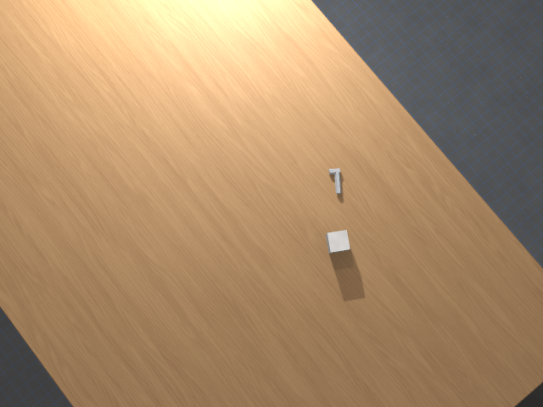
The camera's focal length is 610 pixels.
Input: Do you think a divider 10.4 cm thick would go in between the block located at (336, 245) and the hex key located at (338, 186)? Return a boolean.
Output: False
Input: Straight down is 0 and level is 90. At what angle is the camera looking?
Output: ~8°
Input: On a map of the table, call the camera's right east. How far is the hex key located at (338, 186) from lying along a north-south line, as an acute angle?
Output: ~3°
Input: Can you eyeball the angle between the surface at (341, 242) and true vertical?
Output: ~90°
